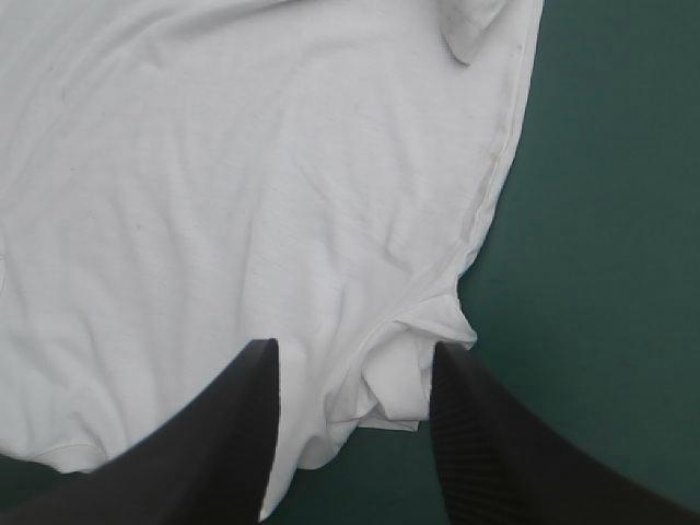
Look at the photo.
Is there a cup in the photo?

No, there's no cup.

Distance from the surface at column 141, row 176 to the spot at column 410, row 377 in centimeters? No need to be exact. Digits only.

25

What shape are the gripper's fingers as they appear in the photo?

They are tapered, with narrow, blunt tips.

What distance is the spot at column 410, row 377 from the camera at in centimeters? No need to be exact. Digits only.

34

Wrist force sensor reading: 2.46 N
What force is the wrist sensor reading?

The wrist force sensor reads 2.46 N.

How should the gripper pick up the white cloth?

Pinch a raised fold gently.

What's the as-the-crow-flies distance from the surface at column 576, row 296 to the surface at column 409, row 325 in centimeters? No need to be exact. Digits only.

10

